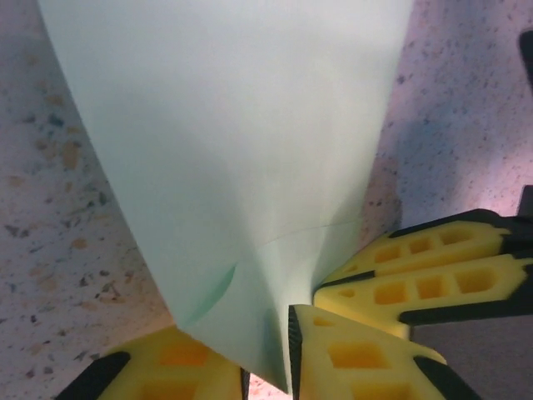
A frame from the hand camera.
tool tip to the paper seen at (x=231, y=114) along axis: 18 mm
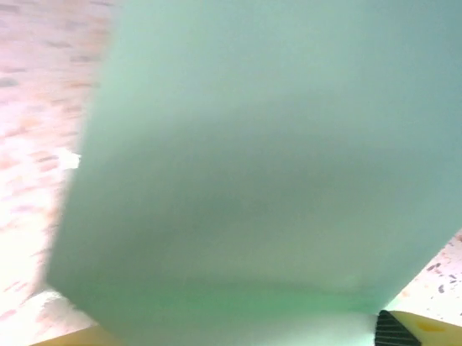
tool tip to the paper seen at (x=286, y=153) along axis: 29 mm
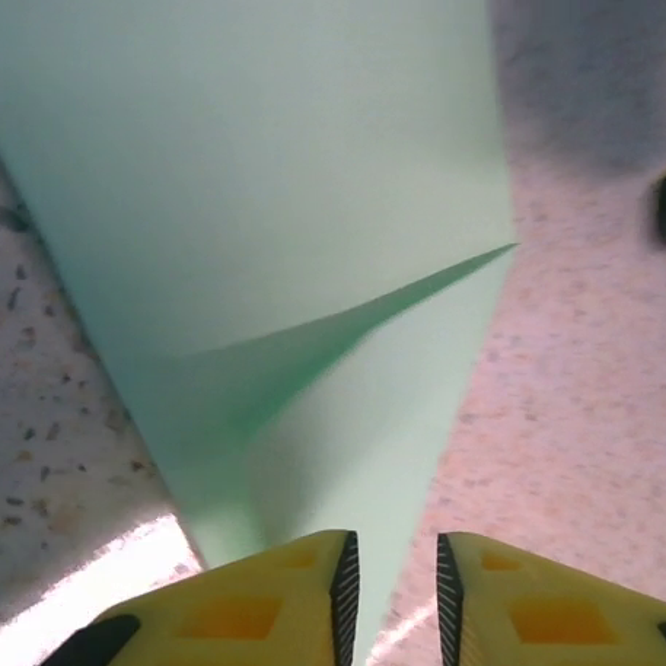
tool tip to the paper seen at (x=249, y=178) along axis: 44 mm
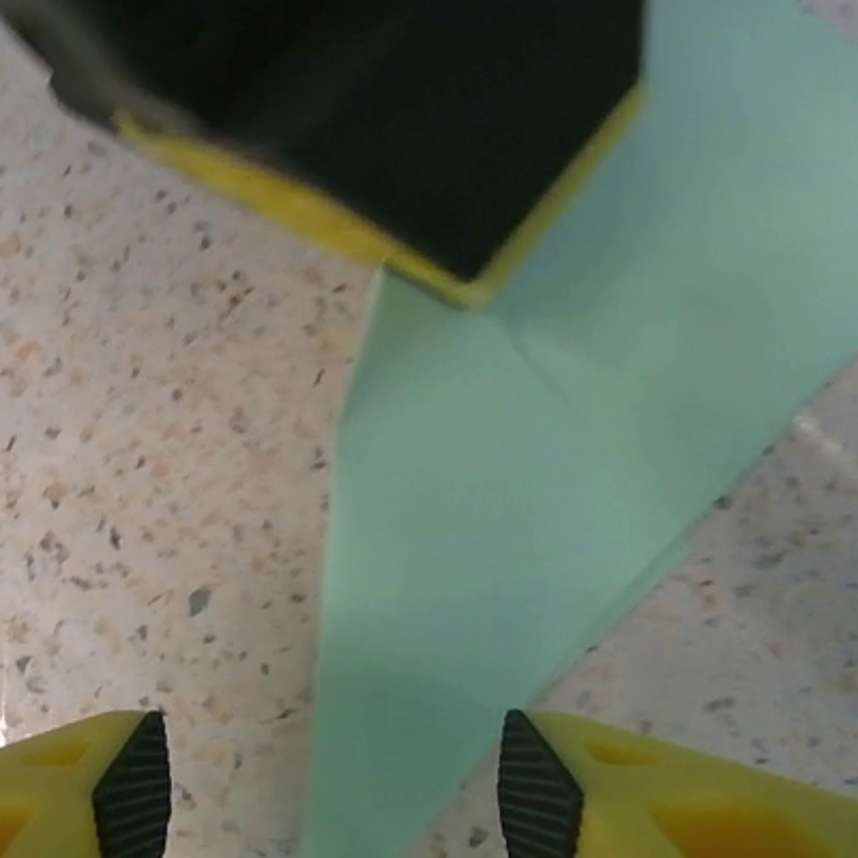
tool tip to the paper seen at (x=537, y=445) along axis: 71 mm
